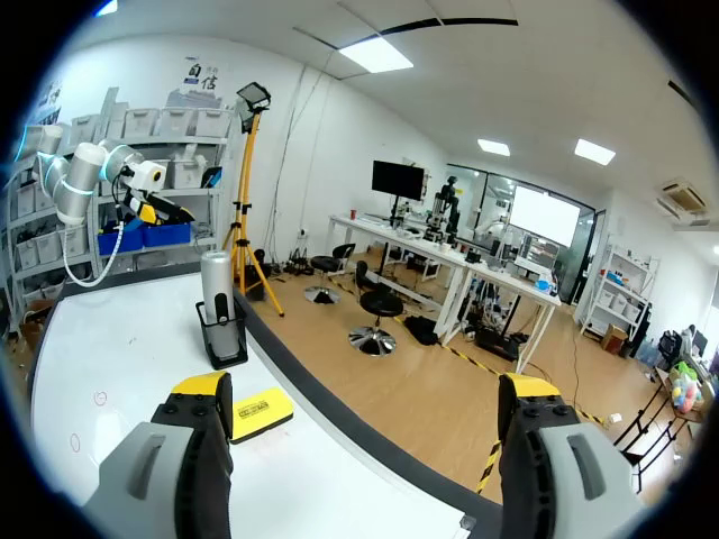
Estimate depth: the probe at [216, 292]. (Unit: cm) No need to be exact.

Looks like 32 cm.

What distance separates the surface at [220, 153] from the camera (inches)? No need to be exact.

About 63 in from the camera.

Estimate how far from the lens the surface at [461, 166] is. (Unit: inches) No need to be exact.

Looks like 204 in.

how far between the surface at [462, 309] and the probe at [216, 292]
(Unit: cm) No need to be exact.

Estimated: 241 cm.

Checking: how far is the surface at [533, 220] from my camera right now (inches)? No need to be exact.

It's about 62 in away.

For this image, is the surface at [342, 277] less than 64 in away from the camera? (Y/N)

N

